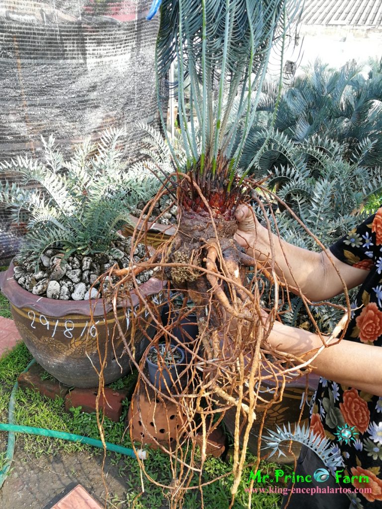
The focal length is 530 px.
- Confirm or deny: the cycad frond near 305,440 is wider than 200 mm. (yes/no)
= No.
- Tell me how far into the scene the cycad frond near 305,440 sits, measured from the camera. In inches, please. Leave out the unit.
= 60.2
